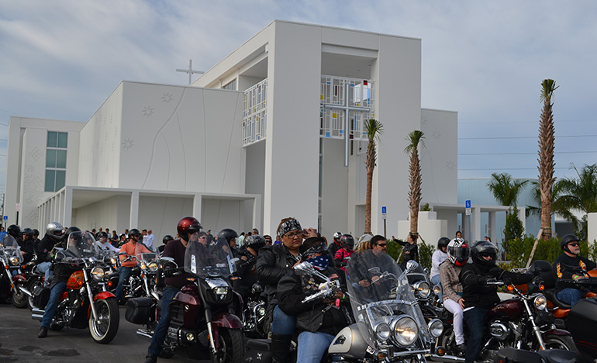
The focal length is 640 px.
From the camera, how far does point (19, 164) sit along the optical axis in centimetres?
6925

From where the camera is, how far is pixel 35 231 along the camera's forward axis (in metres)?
17.8

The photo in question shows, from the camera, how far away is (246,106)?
40.2m

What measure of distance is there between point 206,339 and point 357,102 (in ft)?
102

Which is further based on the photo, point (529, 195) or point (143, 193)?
point (529, 195)

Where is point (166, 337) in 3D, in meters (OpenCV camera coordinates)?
(-1.65, 1.94, 8.03)

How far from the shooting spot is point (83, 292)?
9.91 metres

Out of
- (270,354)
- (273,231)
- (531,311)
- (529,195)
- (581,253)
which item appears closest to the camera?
(270,354)

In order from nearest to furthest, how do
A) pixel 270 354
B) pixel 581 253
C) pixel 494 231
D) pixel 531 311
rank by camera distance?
pixel 270 354
pixel 531 311
pixel 581 253
pixel 494 231

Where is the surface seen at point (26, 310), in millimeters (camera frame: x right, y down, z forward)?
(-5792, 2751, 13695)

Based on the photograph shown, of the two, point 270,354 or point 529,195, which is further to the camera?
point 529,195

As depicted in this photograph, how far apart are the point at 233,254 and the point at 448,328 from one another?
14.8 feet

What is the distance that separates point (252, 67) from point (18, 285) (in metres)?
28.0

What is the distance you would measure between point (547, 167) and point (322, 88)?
18701mm

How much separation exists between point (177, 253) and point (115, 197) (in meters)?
33.2

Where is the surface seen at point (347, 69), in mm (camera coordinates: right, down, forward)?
(3110, -7078, 40594)

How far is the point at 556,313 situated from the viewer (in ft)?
27.9

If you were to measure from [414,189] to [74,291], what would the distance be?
22.4 meters

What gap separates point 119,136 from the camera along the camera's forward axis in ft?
127

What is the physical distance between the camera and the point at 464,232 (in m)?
46.9

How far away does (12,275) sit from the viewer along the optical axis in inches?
555

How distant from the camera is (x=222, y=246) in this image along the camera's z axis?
795 cm

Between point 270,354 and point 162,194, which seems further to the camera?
point 162,194
